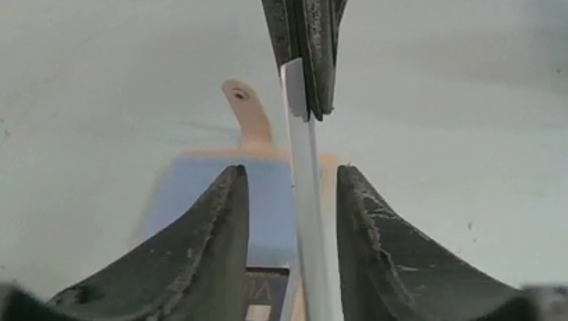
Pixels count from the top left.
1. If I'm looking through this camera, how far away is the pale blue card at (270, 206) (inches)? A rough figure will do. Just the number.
13
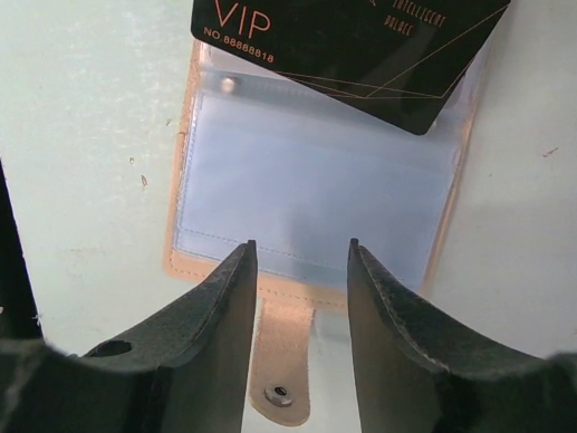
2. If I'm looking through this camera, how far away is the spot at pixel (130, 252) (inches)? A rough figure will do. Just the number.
8
